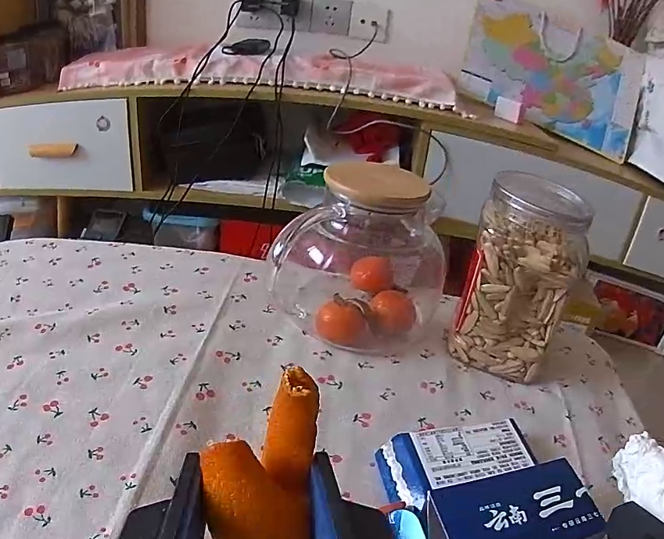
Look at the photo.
the blue carton at (502, 508) z-depth: 22.6 cm
pixel (477, 183) or pixel (412, 177) in front: pixel (412, 177)
pixel (62, 318) depth (from camera): 35.7 cm
shallower of pixel (304, 427) and pixel (449, 1): pixel (304, 427)
farther item, pixel (595, 106) vs pixel (649, 522): pixel (595, 106)
estimated 3D distance, pixel (412, 177) to the blue carton at (502, 508): 25.7 cm
